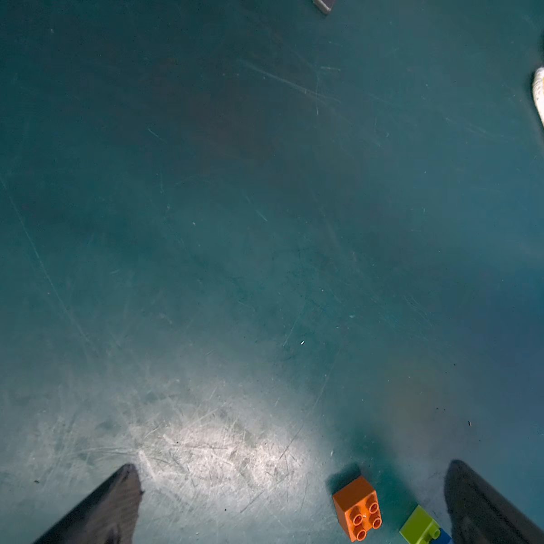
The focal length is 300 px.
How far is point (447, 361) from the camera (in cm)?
28.9
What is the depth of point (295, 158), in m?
0.200
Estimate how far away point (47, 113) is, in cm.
14.7
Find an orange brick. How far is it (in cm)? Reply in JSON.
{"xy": [356, 501], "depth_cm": 24.4}
